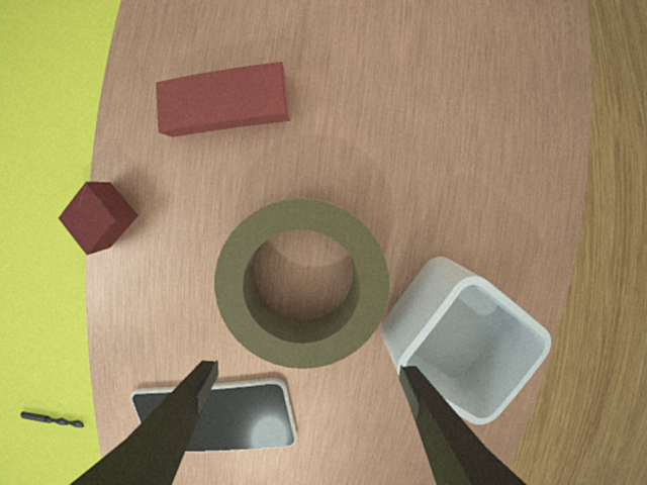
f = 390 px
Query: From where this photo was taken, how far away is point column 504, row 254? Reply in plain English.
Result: That's 11.7 in.
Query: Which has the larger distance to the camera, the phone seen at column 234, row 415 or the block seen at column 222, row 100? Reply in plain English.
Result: It's the phone.
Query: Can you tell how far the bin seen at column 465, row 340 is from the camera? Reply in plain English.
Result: It's about 11.9 in away.
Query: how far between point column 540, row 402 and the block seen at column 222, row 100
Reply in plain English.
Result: 48.3 in
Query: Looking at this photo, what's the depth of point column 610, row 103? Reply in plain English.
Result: Depth: 35.1 in.
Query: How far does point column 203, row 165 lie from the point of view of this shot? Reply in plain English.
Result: It's 11.1 in away.
